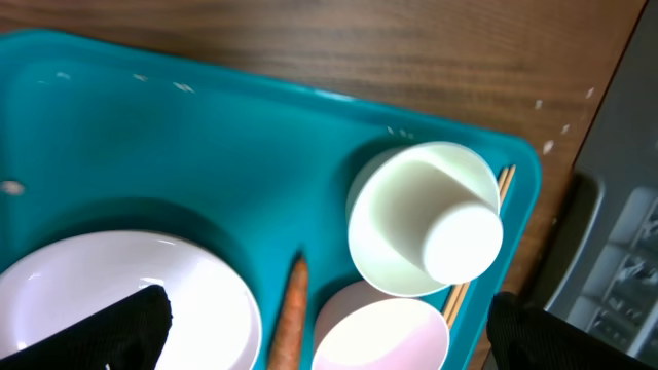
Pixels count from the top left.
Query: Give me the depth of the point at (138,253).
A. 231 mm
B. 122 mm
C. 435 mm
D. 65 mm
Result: A
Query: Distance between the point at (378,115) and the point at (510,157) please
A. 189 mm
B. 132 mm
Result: B
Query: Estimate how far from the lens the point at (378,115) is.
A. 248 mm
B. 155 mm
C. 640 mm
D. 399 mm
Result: A
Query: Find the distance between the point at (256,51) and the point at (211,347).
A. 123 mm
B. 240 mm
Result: B
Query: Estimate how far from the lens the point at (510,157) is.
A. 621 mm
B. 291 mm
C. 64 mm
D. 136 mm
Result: B
